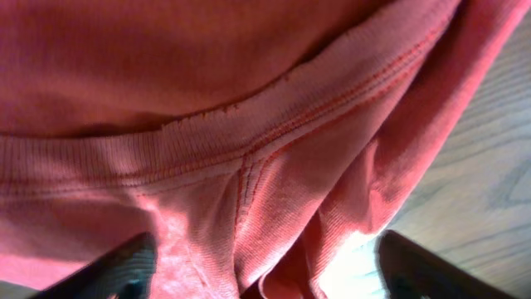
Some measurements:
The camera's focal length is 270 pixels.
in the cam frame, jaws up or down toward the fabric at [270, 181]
up
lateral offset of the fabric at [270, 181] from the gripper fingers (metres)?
right 0.002 m
